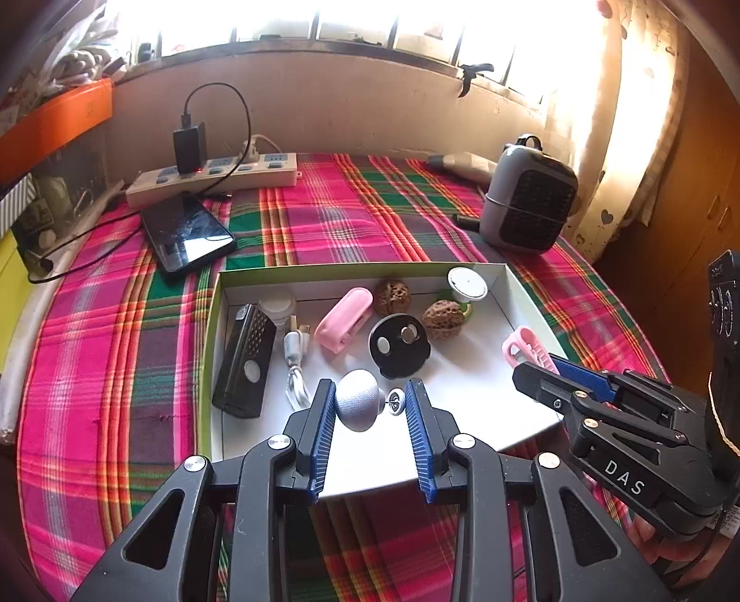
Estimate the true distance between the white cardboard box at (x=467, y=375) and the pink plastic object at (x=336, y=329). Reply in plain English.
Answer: Estimated: 9.9 centimeters.
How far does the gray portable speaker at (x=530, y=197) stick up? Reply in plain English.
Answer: It's 13.0 centimeters tall.
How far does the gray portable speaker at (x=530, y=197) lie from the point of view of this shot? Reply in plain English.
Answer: It's about 26.3 centimeters away.
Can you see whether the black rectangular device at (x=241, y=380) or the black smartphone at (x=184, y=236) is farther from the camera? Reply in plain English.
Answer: I'd go with the black smartphone.
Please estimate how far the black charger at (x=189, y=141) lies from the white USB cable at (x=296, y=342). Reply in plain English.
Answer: Straight line: 31.7 centimeters.
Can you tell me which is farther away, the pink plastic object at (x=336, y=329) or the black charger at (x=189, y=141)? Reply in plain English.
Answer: The more distant is the black charger.
